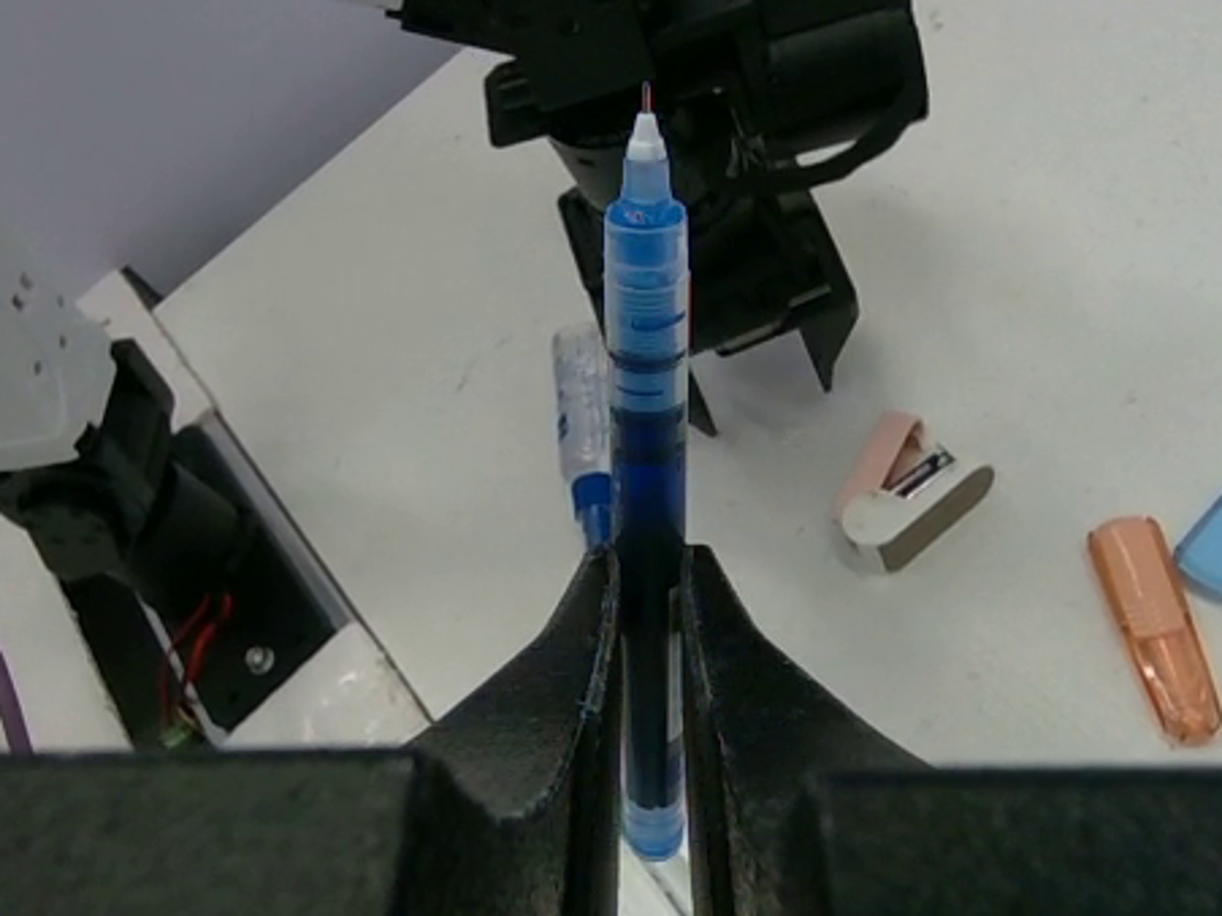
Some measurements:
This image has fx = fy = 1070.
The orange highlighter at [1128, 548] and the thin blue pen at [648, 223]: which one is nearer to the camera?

the thin blue pen

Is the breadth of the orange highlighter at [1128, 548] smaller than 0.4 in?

nope

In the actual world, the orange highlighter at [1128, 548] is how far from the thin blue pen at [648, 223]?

approximately 343 mm

